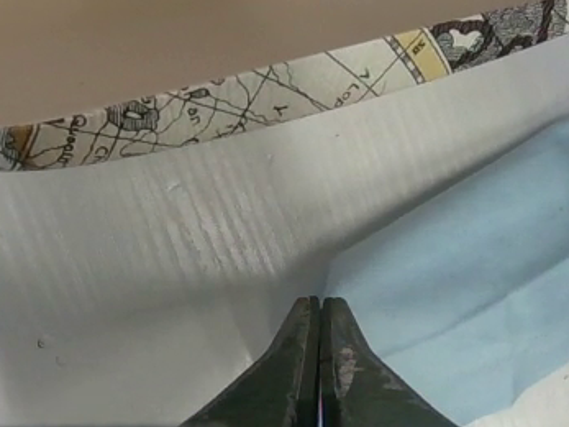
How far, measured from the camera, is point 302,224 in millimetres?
164

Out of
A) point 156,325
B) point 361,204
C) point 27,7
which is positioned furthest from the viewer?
point 361,204

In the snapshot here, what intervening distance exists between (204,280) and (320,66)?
67 mm

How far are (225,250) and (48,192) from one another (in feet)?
0.137

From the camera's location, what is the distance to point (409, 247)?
173mm

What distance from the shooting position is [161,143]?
100 mm

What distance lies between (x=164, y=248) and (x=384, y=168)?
6.3 centimetres

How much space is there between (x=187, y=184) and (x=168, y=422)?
5.6 centimetres

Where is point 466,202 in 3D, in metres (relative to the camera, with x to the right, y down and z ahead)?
(0.053, -0.003, 0.182)

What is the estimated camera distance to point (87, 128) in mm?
92

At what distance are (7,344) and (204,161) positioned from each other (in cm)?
5.8

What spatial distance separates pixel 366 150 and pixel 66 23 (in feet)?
0.261

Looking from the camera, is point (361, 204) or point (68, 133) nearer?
point (68, 133)

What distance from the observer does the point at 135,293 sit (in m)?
0.148

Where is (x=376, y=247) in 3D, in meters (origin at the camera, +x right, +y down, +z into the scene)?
(0.025, 0.009, 0.171)

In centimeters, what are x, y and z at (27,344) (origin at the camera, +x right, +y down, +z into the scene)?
(-5.5, 2.8, 13.9)

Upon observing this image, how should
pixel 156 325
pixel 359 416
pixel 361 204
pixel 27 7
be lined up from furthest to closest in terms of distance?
pixel 361 204, pixel 156 325, pixel 27 7, pixel 359 416

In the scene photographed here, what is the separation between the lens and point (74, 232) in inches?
5.62

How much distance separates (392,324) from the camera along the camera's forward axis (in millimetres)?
173

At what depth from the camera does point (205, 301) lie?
0.508ft

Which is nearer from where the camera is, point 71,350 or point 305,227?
point 71,350

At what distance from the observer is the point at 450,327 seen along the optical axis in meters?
0.181
